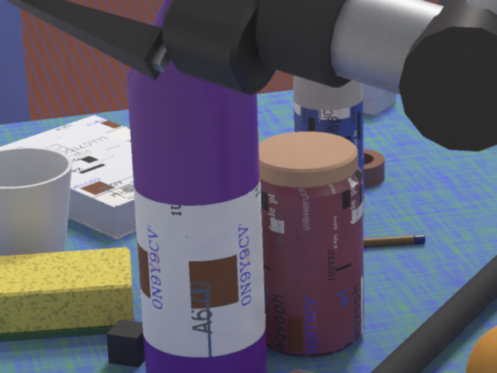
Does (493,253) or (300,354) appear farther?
(493,253)

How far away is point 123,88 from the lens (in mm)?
4292

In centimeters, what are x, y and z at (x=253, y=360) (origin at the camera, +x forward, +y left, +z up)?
(124.2, -0.4, -12.3)

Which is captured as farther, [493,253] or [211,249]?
[493,253]

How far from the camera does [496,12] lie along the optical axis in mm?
876

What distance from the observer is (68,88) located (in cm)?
430.7

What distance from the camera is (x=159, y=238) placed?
1.195 meters

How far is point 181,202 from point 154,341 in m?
0.116

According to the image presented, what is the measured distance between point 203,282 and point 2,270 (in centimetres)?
22.9

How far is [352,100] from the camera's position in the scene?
1472 mm

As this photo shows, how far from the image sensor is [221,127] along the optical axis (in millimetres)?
1160

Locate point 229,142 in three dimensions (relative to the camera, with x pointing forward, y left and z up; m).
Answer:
(1.167, 0.013, 0.029)

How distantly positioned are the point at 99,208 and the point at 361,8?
0.648 metres

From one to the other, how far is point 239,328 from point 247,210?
86mm

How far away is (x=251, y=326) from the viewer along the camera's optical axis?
123.0 cm

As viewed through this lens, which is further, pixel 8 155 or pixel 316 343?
pixel 8 155

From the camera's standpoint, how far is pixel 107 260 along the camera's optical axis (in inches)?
53.98
